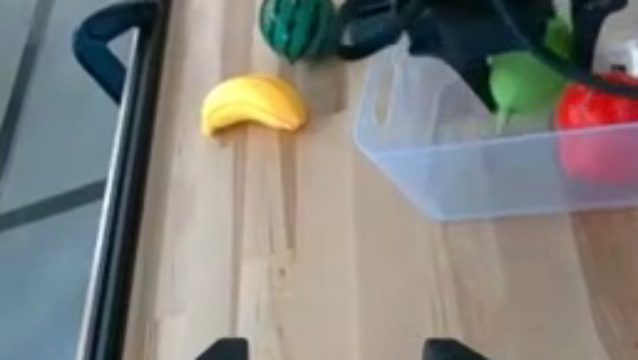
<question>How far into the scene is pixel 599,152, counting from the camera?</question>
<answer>42.0 centimeters</answer>
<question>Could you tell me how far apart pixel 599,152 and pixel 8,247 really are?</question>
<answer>201.2 centimeters</answer>
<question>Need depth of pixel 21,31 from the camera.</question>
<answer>283.4 centimeters</answer>
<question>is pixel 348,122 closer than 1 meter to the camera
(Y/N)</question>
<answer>Y</answer>
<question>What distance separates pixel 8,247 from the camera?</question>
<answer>215.7 centimeters</answer>
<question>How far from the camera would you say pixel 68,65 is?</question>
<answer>256.0 centimeters</answer>
